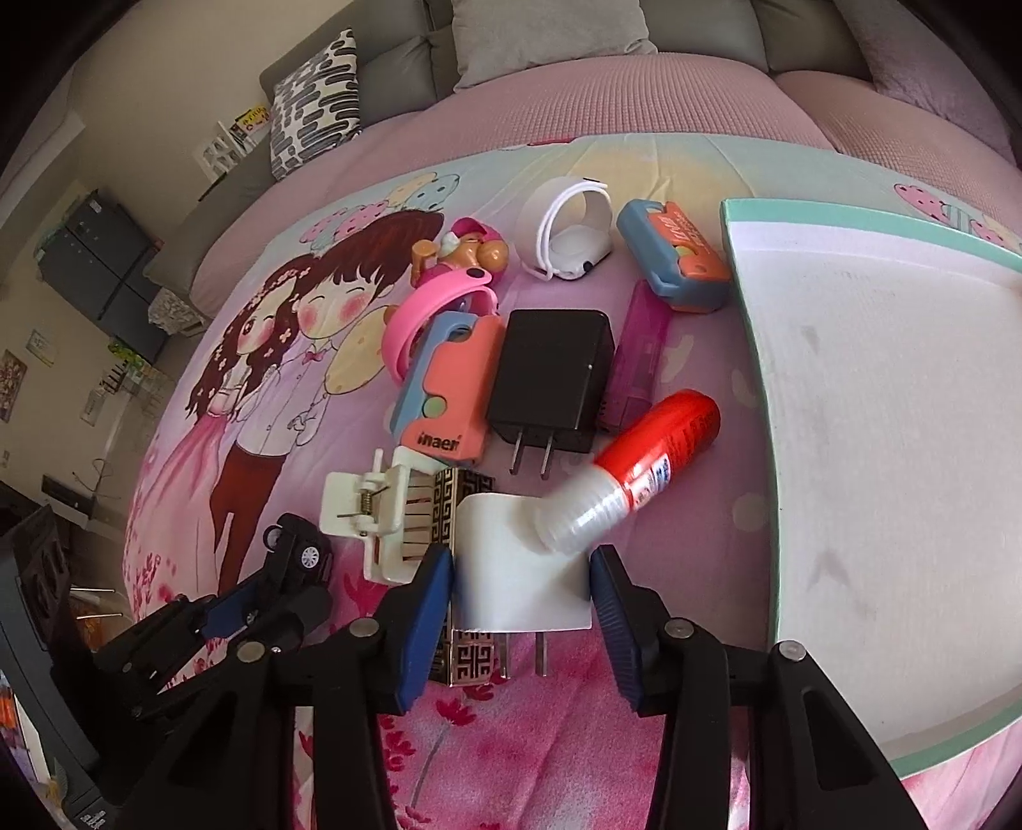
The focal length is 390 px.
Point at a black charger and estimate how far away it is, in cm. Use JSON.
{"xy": [553, 377], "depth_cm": 14.1}
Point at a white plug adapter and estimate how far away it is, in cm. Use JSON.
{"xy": [520, 574], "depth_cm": 10.9}
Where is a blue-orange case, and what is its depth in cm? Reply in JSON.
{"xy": [672, 256], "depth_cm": 14.2}
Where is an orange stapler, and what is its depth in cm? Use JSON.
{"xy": [446, 389], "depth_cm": 16.0}
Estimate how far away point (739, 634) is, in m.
0.10
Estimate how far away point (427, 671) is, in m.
0.08
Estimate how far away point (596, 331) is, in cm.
14.2
